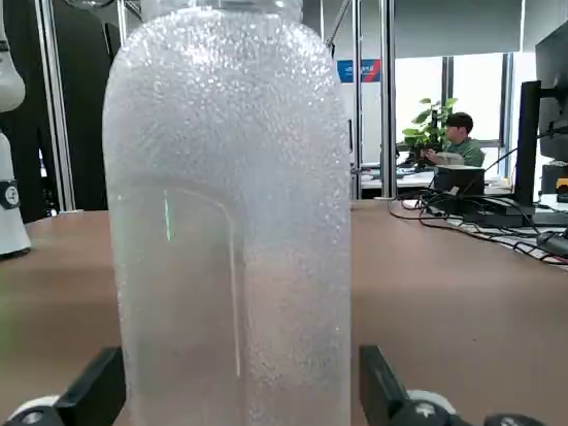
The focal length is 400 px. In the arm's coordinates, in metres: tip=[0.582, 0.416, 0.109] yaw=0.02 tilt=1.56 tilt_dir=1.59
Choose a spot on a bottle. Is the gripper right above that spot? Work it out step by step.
Bottle: at (230, 220)
Spot straight below the gripper: below the picture
Gap right in the picture ≈ -0.001 m
Gap up in the picture ≈ -0.031 m, ignoring height (the point only appears above the landing spot because of the viewpoint)
Picture right, in the arm's axes = (cos(yaw), sin(yaw)) = (cos(0.02), sin(0.02)) = (1.000, 0.020)
Picture up, in the arm's axes = (-sin(yaw), cos(yaw)) = (-0.020, 1.000)
Move = gap right × picture right + gap up × picture up = -0.001 × (1.000, 0.020) + (-0.031) × (-0.020, 1.000) = (0.000, -0.031) m
Goal = tip + move = (0.582, 0.416) + (0.000, -0.031) = (0.582, 0.385) m
Length of the move = √(0.000² + (-0.031)²) = 0.031 m
Lined up (within 0.02 m)? 0.031 ≥ 0.02, so no
